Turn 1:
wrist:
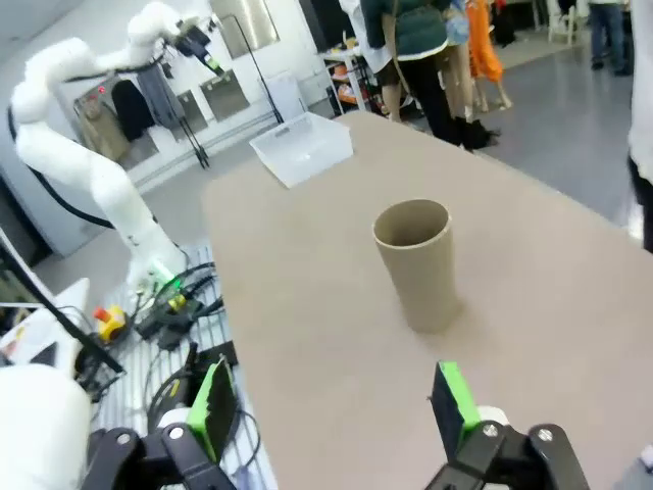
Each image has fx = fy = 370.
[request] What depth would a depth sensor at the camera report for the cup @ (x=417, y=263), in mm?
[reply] 368 mm
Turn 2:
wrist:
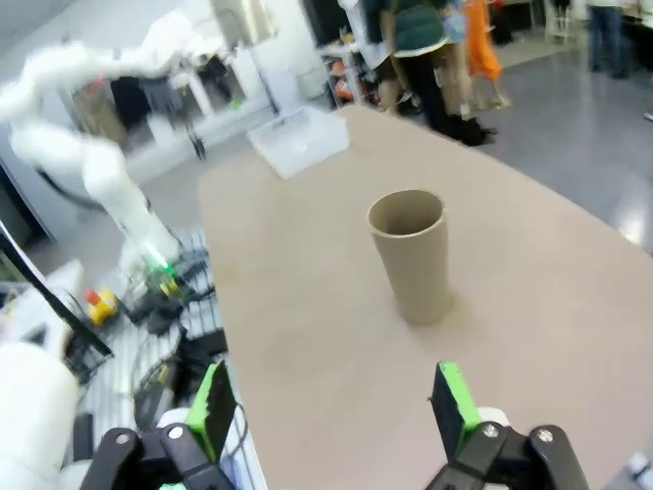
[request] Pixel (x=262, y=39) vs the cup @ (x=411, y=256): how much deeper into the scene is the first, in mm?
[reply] 3112 mm
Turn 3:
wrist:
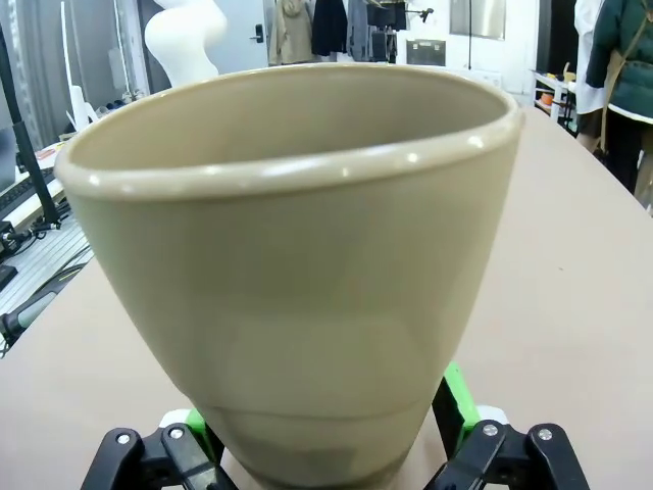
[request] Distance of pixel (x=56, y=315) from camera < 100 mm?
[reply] no
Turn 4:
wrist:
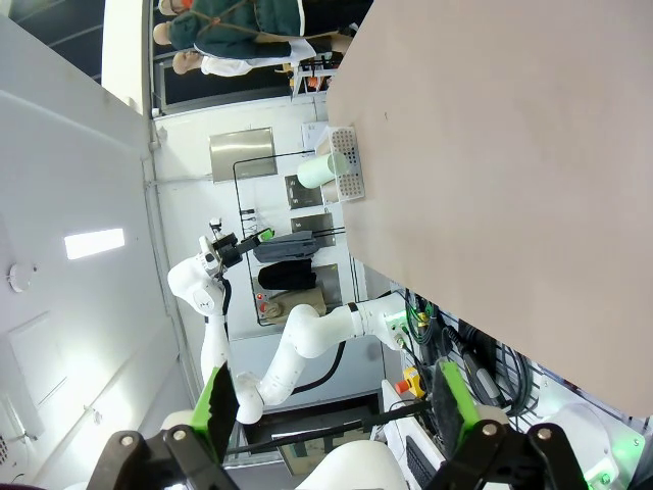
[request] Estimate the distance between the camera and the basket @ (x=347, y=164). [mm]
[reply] 949 mm
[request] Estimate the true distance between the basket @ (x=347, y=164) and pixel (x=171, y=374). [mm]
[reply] 3688 mm
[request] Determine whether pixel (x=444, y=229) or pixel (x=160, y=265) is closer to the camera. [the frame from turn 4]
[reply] pixel (x=444, y=229)
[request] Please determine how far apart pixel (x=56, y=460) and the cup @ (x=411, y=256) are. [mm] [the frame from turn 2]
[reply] 428 mm
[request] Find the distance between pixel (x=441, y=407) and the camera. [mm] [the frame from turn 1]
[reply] 118 mm
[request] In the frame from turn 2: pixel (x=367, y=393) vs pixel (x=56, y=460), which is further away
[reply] pixel (x=367, y=393)
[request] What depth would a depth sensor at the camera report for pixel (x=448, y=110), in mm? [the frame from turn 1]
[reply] 2112 mm
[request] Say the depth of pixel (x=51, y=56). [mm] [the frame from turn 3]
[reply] 2022 mm
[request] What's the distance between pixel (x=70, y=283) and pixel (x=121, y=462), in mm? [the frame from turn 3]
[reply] 277 mm
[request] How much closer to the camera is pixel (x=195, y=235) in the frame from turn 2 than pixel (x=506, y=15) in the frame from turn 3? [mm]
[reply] 1727 mm
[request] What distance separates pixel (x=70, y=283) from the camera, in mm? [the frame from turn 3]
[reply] 280 mm
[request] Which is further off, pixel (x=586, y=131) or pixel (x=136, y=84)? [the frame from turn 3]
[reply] pixel (x=136, y=84)
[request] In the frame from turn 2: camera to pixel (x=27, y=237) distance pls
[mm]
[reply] 3735 mm
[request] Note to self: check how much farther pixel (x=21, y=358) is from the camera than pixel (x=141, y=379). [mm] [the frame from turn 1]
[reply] 134 mm
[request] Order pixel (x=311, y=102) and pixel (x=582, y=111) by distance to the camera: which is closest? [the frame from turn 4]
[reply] pixel (x=582, y=111)
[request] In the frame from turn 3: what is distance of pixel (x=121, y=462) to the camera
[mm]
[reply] 73 mm
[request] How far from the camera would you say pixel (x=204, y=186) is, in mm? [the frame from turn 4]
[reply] 4087 mm
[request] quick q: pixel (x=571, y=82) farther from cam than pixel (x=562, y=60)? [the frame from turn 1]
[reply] no
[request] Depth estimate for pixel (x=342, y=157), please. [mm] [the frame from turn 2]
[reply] 872 mm
